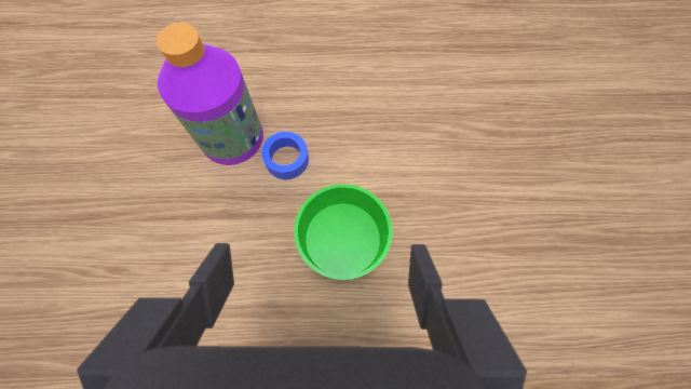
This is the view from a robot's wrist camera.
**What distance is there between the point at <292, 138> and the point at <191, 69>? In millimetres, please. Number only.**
123

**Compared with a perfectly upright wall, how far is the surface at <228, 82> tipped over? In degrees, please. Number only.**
37

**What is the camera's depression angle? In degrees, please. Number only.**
69

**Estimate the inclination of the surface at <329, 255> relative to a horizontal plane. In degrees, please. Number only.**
0

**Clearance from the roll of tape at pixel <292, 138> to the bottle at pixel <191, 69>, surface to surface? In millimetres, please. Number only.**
10

